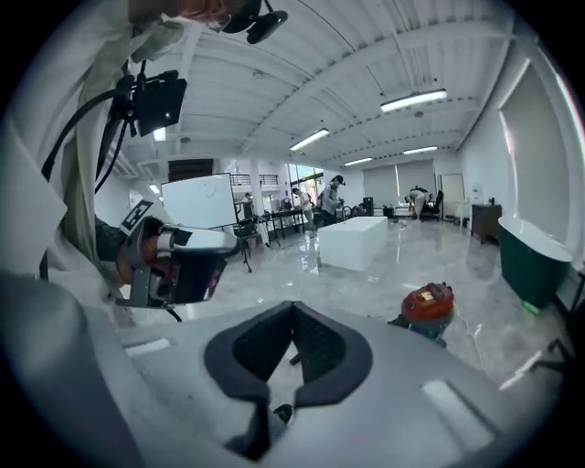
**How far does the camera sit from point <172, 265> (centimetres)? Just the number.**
13.9

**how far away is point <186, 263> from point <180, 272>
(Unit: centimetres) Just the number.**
1.7

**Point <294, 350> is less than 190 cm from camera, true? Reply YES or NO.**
YES

